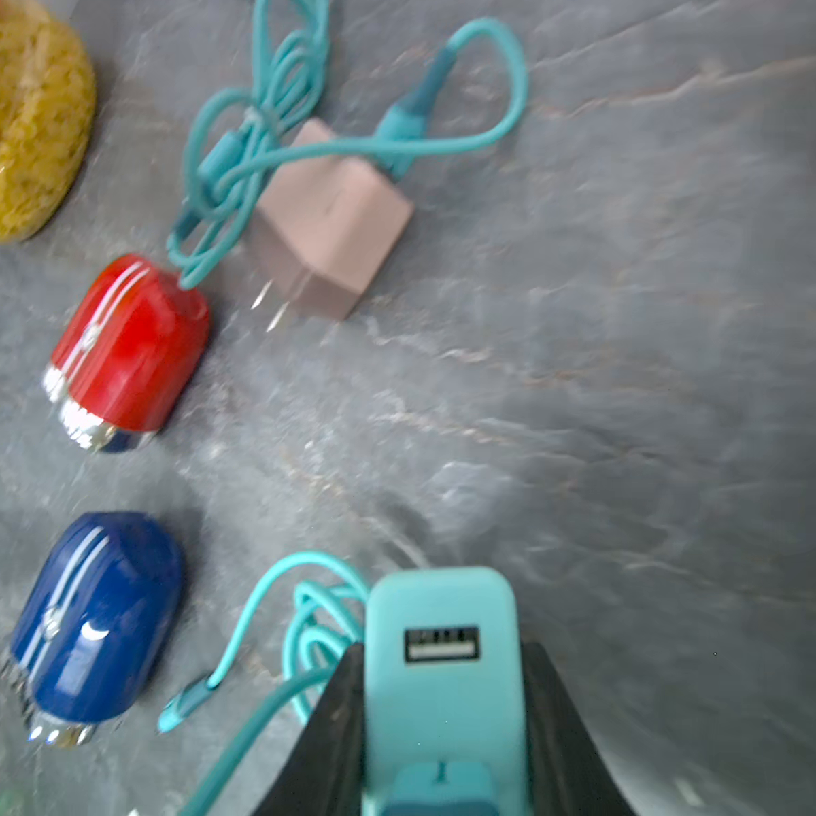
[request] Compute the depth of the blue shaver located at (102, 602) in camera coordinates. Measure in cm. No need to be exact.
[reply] The blue shaver located at (102, 602) sits about 16 cm away.
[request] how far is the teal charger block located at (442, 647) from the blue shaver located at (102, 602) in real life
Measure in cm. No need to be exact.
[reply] roughly 15 cm
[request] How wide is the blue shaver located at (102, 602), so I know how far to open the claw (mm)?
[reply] Best guess: 50 mm.
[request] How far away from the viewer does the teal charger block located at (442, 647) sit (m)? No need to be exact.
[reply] Roughly 0.07 m.
